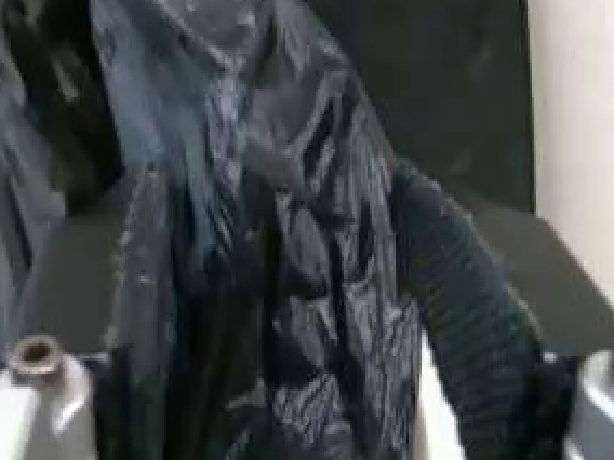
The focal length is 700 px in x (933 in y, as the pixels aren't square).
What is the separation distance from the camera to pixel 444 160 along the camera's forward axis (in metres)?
0.381

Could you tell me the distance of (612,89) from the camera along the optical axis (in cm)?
39.6

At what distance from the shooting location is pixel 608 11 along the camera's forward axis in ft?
1.271

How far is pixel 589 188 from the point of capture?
41.1 centimetres

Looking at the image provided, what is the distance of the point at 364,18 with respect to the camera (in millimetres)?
379

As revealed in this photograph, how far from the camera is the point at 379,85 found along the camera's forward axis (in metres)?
0.386

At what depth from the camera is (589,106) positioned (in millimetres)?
401

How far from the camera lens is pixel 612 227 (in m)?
0.412

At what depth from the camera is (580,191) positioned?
412mm
